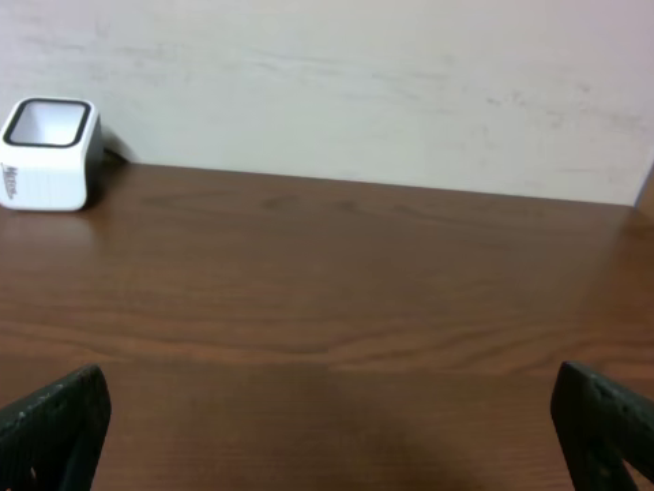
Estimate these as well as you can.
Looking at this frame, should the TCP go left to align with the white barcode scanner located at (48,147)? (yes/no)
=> Yes
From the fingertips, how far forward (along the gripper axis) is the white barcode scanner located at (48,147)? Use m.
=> 0.351
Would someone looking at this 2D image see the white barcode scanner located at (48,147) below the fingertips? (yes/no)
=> No
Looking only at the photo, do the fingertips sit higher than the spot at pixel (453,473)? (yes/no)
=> Yes
